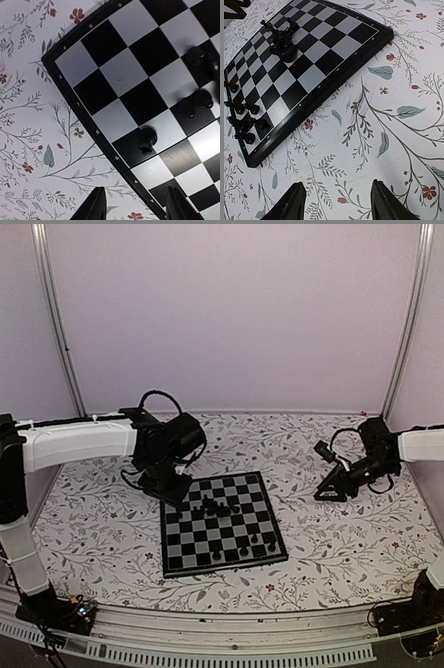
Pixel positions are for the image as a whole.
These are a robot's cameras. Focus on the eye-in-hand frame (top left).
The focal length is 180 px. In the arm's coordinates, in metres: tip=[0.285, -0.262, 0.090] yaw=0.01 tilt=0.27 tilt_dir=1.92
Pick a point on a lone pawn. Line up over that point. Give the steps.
Lone pawn: at (147, 137)
Going straight down, the gripper lands at: (143, 147)
Offset right in the picture ≈ 0.004 m
Offset up in the picture ≈ 0.014 m
Picture right, in the arm's axes = (cos(yaw), sin(yaw)) = (cos(0.01), sin(0.01)) = (1.000, 0.010)
Picture up, in the arm's axes = (-sin(yaw), cos(yaw)) = (-0.010, 1.000)
Move = offset right × picture right + offset up × picture up = 0.004 × (1.000, 0.010) + 0.014 × (-0.010, 1.000) = (0.004, 0.014) m
New position = tip + move = (0.285, -0.262) + (0.004, 0.014) = (0.289, -0.248) m
Length of the move = √(0.004² + 0.014²) = 0.015 m
Lined up already (within 0.02 m)? 0.015 < 0.02, so yes
